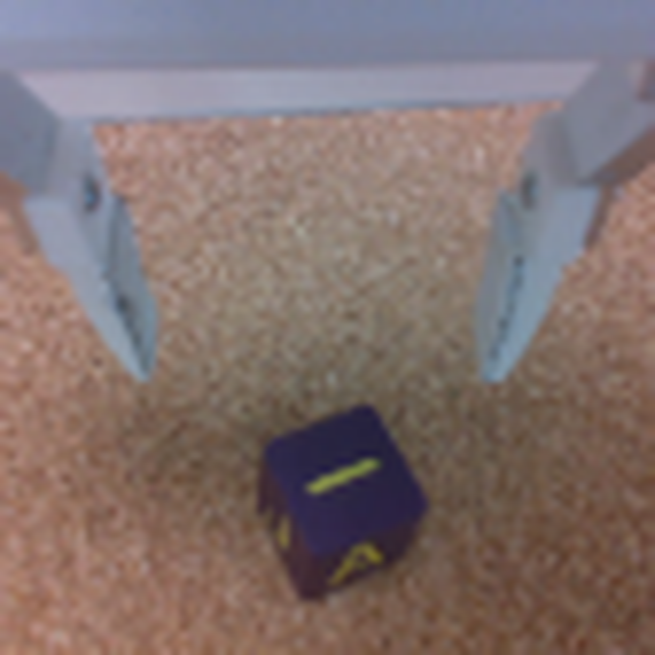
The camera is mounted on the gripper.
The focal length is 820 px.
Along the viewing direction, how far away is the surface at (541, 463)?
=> 0.265m
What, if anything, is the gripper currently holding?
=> Nothing; its jaws are empty
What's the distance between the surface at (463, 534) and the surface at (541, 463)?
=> 0.037m
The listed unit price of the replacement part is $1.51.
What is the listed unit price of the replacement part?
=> The listed unit price is $1.51.
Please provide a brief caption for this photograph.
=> Open gripper above a marked purple cube
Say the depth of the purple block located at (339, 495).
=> 0.211m
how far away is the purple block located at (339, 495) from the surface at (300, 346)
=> 0.081m
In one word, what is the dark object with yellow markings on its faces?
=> Cube
